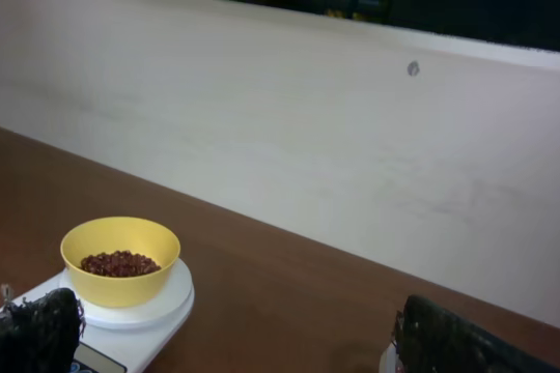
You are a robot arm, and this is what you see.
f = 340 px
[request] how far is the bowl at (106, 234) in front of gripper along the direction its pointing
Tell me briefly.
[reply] Still 11 in.
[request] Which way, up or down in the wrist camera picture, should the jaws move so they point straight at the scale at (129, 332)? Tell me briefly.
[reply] Needs to go down.
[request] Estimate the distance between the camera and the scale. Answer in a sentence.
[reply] It's roughly 13 in from the lens.
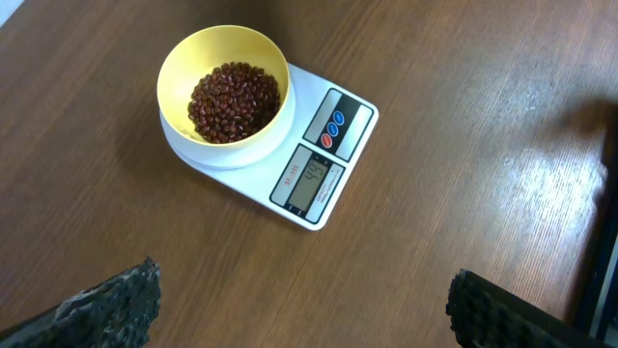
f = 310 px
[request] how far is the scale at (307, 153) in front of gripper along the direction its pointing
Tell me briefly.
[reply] Still 9 in.
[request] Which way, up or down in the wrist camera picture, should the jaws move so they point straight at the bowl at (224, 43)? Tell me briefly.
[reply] Needs to go up.
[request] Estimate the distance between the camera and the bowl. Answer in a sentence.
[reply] It's roughly 12 in from the lens.
